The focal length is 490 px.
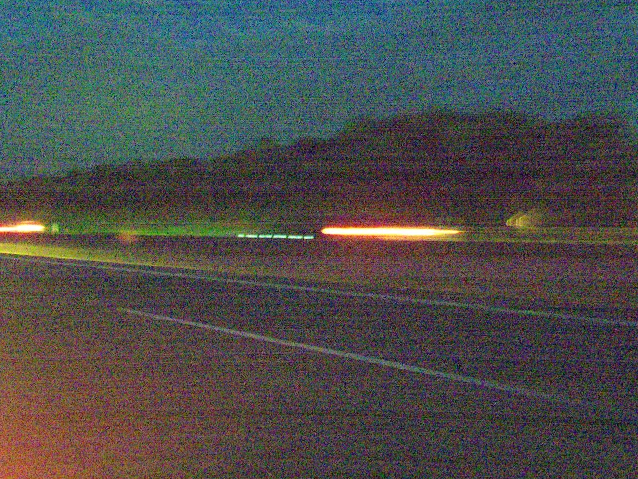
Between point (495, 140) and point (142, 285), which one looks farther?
point (495, 140)

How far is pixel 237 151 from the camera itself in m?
54.0

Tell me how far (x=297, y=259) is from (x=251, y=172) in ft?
121

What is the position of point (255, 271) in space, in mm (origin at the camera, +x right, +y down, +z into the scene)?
(-1667, 815, 12648)

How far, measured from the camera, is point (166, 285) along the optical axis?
1103cm

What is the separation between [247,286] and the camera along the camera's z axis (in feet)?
35.7

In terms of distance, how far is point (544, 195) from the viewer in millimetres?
31376

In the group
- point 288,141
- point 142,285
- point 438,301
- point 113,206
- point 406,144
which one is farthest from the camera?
point 113,206

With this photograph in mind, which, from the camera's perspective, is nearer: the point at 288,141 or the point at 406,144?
the point at 406,144

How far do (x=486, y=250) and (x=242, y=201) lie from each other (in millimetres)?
39741

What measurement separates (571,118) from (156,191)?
4138 cm

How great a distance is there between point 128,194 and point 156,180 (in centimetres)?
783

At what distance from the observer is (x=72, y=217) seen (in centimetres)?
6558

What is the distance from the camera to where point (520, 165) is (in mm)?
31354

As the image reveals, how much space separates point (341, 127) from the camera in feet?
144

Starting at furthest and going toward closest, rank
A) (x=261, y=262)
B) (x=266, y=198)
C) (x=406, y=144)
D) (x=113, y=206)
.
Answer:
(x=113, y=206) > (x=266, y=198) > (x=406, y=144) > (x=261, y=262)

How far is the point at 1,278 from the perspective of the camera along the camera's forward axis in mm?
12676

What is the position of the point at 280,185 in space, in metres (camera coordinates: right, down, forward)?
(-3.55, -4.72, 43.60)

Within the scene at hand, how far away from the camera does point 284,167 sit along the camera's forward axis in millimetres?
49188

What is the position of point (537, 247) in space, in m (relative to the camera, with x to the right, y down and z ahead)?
(3.89, 0.13, 9.23)

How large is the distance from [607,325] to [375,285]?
450 cm

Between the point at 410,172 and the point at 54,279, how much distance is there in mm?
28022
